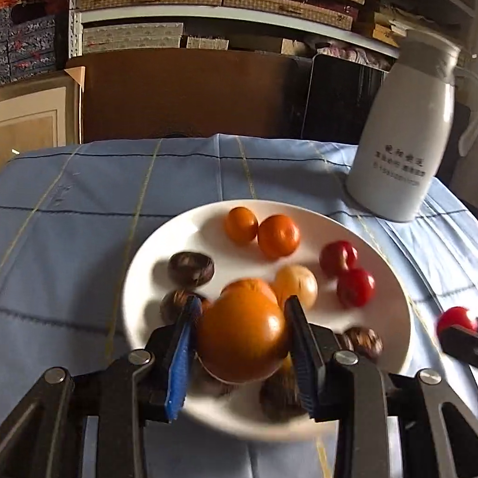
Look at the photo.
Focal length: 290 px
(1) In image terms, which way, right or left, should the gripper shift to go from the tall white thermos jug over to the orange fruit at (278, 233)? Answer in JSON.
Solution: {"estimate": "left"}
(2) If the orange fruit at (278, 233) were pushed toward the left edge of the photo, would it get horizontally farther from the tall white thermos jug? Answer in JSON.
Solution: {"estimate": "yes"}
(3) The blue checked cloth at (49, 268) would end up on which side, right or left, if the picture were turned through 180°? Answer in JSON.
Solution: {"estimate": "right"}
